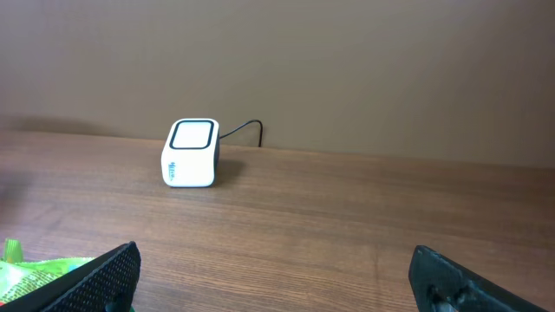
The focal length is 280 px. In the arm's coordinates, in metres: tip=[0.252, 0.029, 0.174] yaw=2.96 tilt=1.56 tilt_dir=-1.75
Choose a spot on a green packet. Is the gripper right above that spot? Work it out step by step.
Green packet: pixel (23, 276)
Going straight down, the gripper lands: below the image
Error right in the image: about -0.236 m
Error up in the image: about 0.116 m
Image right, in the arm's axes = (cos(yaw), sin(yaw)) = (cos(2.96), sin(2.96)) = (-0.984, 0.181)
Image up, in the arm's axes = (-sin(yaw), cos(yaw)) = (-0.181, -0.984)
Move = error right * image right + error up * image up = -0.236 * (-0.984, 0.181) + 0.116 * (-0.181, -0.984) = (0.211, -0.157) m
New position = tip + move = (0.252, 0.029) + (0.211, -0.157) = (0.463, -0.128) m
Length of the move = sqrt(0.211^2 + (-0.157)^2) = 0.263 m
Lined up (within 0.02 m)? 0.263 >= 0.02, so no
